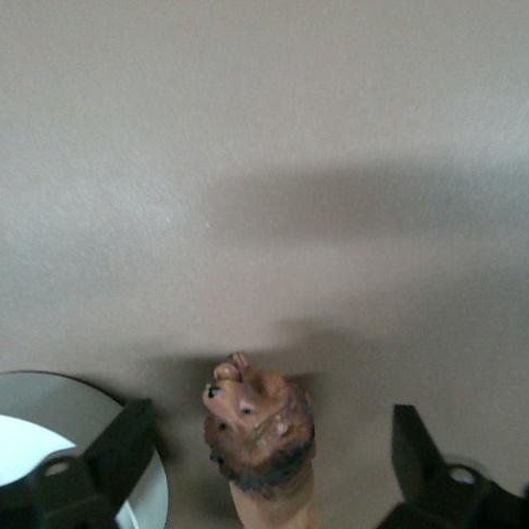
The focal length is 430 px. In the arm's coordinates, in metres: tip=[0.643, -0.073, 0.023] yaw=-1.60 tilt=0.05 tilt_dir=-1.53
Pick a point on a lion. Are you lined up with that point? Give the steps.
Lion: pixel (258, 432)
Spot straight below the gripper: (273, 430)
Offset right in the picture ≈ -0.003 m
Offset up in the picture ≈ 0.020 m
Picture right, in the arm's axes = (cos(yaw), sin(yaw)) = (cos(-1.60), sin(-1.60)) = (-0.029, -1.000)
Picture up, in the arm's axes = (-sin(yaw), cos(yaw)) = (1.000, -0.029)
Move = offset right × picture right + offset up × picture up = -0.003 × (-0.029, -1.000) + 0.020 × (1.000, -0.029) = (0.020, 0.002) m
New position = tip + move = (0.643, -0.073) + (0.020, 0.002) = (0.663, -0.071) m
Distance to move = √(0.020² + 0.002²) = 0.02010 m
Lined up (within 0.02 m)? 0.02010 ≥ 0.02, so no
